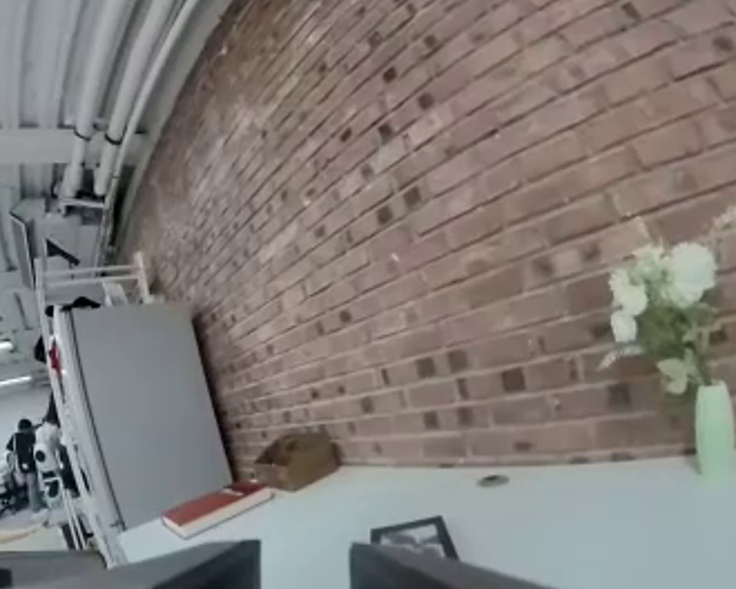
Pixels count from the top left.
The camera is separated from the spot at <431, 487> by 22.9in.
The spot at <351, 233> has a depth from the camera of 33.2in.
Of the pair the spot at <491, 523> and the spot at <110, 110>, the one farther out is the spot at <110, 110>.
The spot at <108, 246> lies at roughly 88.9in from the camera.
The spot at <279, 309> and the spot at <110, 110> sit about 61.6in from each other.
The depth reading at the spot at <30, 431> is 135.6in.
